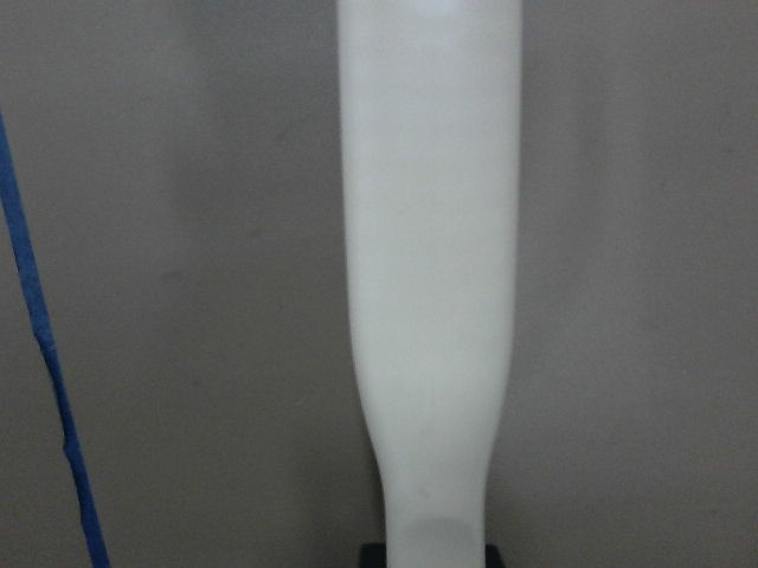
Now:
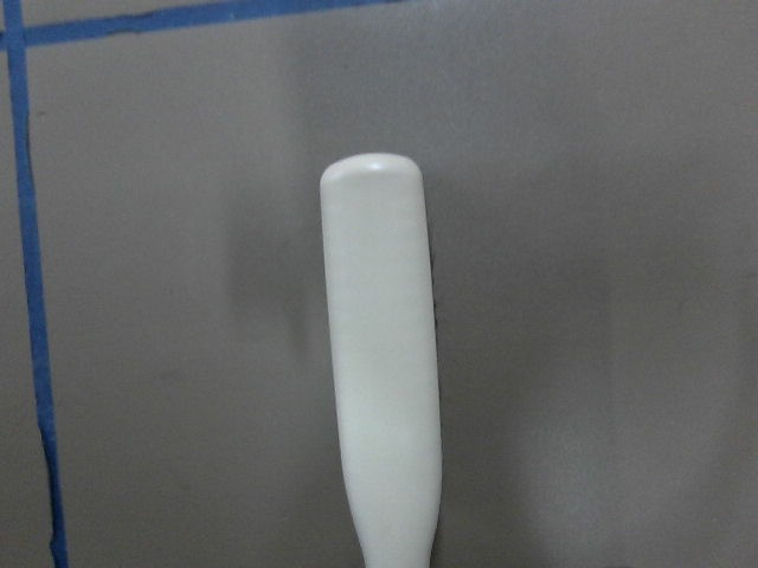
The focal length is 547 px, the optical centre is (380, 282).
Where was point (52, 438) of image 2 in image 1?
[51, 347]
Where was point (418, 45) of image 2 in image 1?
out of view
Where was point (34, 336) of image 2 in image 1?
[17, 247]
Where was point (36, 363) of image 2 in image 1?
[23, 274]
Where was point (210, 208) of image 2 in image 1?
[193, 103]
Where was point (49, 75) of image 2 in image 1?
out of view
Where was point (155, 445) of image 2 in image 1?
[159, 346]
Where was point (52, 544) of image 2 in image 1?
[65, 447]
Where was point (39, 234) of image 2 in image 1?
[7, 138]
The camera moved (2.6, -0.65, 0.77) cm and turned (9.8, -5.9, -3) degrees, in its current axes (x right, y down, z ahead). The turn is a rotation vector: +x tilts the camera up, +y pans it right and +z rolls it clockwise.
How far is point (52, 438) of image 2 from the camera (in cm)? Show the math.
Match in image 1: (51, 347)
Lens distortion: small
Corrected for the turn = (51, 347) rotated by (-9.8, 5.9, 3) degrees = (109, 423)
Parallax in x = 109 − 52 = 57 px
Pixels from centre = 109 − 380 = -271 px
Depth = (focal length × move right − pixels from centre × move ahead) / parallax = (547 × 2.6 − (-271) × 0.77) / 57 = (1422.2 − (-208.67)) / 57 = 1630.87 / 57 = 28.6 cm
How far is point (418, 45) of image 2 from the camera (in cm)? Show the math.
Match in image 1: out of view, so can't triangulate
Depth by eye ≈ 25.2 cm
